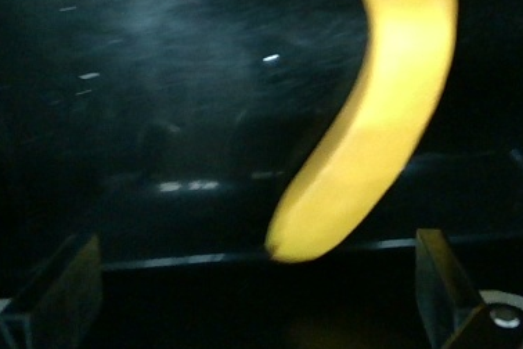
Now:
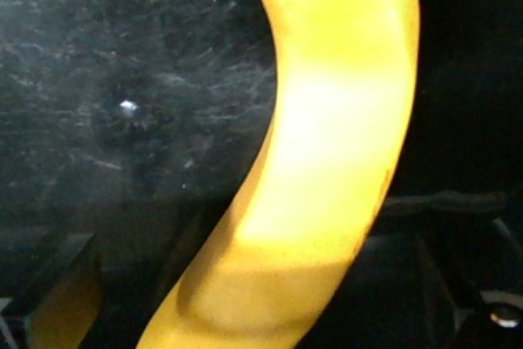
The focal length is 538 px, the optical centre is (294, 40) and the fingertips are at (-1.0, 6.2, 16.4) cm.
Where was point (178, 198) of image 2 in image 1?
[301, 116]
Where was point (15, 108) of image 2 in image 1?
[203, 60]
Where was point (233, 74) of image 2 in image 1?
[339, 39]
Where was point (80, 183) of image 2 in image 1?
[240, 107]
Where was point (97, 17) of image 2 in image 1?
[256, 5]
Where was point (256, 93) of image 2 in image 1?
[352, 51]
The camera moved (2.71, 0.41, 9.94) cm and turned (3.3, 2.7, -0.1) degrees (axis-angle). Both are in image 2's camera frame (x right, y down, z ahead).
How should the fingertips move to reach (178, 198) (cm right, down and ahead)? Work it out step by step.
Same point in image 1: (301, 116)
Lens distortion: small
With the camera's turn undone = (301, 116) rotated by (-3.3, -2.7, 0.1) degrees = (275, 148)
Disparity in x = 275 - 178 = 97 px
Pixels from centre = 275 - 294 = -19 px
Depth = (focal length * move right - pixels from centre * move ahead) / disparity = (538 * 2.71 - (-19) * 9.94) / 97 = (1457.98 - (-188.86)) / 97 = 1646.84 / 97 = 17.0 cm
Right of the camera = (x - centre x) * depth / focal length = (178 - 294) * 17.0 / 538 = -3.7 cm
Down from the camera = (y - centre y) * depth / focal length = (198 - 40) * 17.0 / 538 = 5.0 cm
Offset = (right, down, depth) - fingertips = (-3.7, 5.0, 17.0) - (-1.0, 6.2, 16.4) = (-2.7, -1.2, 0.6) cm
Between the fingers? maybe
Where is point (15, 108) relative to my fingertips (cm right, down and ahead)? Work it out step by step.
Same point in image 1: (203, 60)
Lens distortion: small
With the camera's turn undone = (203, 60) rotated by (-3.3, -2.7, 0.1) degrees = (176, 91)
Disparity in x = 176 - 15 = 161 px
Pixels from centre = 176 - 294 = -118 px
Depth = (focal length * move right - pixels from centre * move ahead) / disparity = (538 * 2.71 - (-118) * 9.94) / 161 = (1457.98 - (-1172.92)) / 161 = 2630.9 / 161 = 16.3 cm
Right of the camera = (x - centre x) * depth / focal length = (15 - 294) * 16.3 / 538 = -8.5 cm
Down from the camera = (y - centre y) * depth / focal length = (108 - 40) * 16.3 / 538 = 2.1 cm
Offset = (right, down, depth) - fingertips = (-8.5, 2.1, 16.3) - (-1.0, 6.2, 16.4) = (-7.5, -4.1, -0.1) cm
Between the fingers? no
